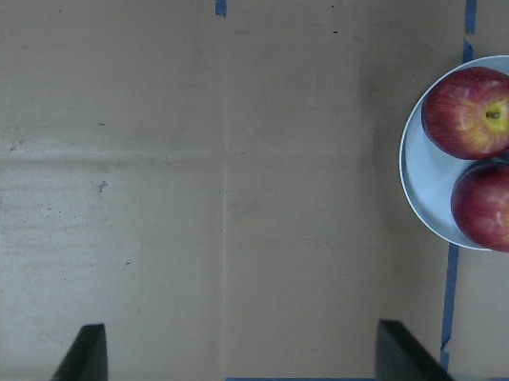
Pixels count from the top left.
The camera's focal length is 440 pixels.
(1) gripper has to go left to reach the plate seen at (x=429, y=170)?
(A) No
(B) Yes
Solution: A
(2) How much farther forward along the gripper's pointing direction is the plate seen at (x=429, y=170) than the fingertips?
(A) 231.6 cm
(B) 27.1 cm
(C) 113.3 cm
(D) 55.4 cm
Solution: B
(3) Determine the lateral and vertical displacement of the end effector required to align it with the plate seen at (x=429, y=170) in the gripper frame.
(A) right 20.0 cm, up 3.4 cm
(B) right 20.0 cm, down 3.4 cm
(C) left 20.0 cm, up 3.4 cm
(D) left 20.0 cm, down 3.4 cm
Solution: A
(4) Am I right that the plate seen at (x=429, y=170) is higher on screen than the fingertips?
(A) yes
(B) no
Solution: A
